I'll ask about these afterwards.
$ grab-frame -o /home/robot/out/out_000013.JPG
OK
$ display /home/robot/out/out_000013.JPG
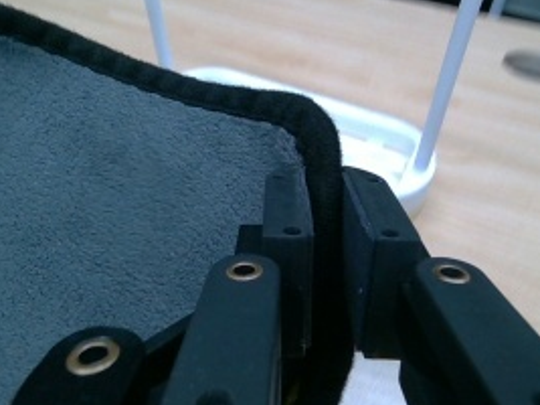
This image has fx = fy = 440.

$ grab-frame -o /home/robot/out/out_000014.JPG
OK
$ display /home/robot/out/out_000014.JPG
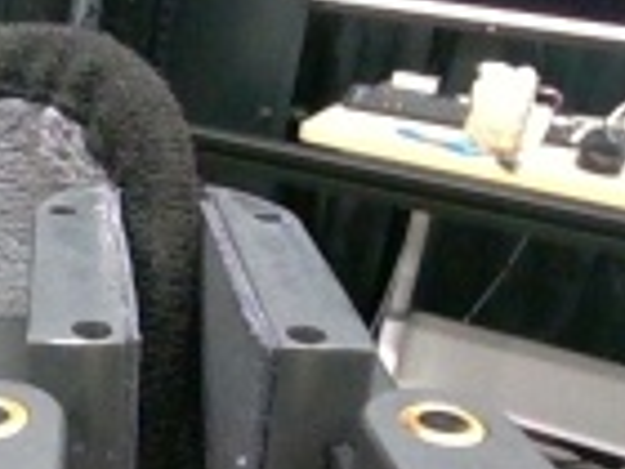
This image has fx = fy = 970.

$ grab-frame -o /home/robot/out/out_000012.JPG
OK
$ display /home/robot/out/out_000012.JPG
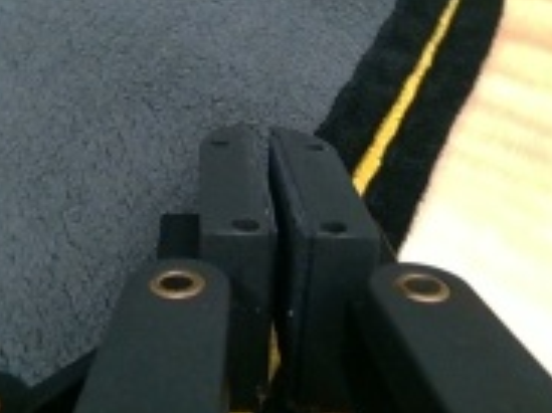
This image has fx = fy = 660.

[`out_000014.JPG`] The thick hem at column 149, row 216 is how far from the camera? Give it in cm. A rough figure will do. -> About 10 centimetres from the camera.
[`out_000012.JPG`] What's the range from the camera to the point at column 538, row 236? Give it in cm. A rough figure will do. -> 12 centimetres or so.
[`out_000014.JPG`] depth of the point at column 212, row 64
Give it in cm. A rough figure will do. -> Estimated at 173 centimetres.
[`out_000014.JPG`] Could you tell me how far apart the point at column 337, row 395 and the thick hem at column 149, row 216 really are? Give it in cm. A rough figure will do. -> Looks like 3 centimetres.
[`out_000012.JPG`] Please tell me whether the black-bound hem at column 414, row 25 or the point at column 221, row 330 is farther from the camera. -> Probably the black-bound hem at column 414, row 25.
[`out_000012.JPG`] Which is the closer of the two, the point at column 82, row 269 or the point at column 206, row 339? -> The point at column 206, row 339 sits closer.
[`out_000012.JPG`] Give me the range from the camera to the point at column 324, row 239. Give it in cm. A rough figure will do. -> The point at column 324, row 239 sits about 7 centimetres away.
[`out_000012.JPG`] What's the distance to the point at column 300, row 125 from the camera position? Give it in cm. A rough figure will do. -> It's about 10 centimetres away.
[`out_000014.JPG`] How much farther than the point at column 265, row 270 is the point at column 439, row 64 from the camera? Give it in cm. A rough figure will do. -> The gap is 182 centimetres.
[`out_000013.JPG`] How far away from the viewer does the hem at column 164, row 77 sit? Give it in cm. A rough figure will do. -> I'd estimate 12 centimetres.
